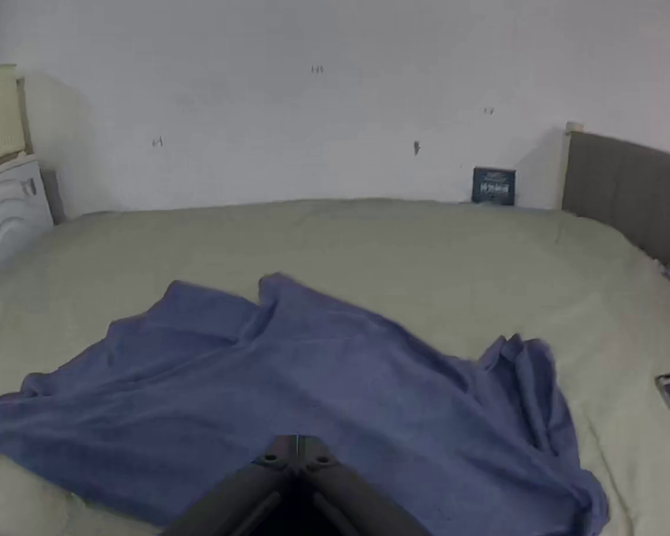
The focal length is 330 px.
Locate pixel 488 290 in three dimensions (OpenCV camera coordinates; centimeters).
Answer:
(26.6, 3.5, 54.0)

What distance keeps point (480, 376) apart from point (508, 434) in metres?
0.081

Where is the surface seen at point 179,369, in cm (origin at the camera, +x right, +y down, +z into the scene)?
(-18.0, 11.7, 34.6)

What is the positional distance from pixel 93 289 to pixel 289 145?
828 millimetres

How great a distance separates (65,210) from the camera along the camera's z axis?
4.117ft

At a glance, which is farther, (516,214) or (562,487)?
(516,214)

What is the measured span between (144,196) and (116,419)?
122.0cm

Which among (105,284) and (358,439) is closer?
(358,439)

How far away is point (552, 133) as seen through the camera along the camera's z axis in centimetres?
105.8

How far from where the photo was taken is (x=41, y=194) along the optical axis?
1.057 meters

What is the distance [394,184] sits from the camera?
1.189 m

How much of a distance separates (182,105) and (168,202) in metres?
0.398

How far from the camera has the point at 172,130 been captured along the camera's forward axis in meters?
1.116

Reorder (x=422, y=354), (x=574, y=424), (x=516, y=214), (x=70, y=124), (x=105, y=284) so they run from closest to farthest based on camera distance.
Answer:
(x=574, y=424)
(x=422, y=354)
(x=105, y=284)
(x=516, y=214)
(x=70, y=124)

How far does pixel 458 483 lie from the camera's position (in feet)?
0.729

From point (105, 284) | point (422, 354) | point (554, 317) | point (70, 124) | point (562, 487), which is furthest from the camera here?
point (70, 124)

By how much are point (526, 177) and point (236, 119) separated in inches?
43.77

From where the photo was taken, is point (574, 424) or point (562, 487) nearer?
point (562, 487)

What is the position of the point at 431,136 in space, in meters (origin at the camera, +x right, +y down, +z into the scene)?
(0.350, -0.473, 1.113)

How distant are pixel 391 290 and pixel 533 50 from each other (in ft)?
3.773

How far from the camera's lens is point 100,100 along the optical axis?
104.9cm

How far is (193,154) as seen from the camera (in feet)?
3.794

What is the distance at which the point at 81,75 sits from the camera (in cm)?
99.0
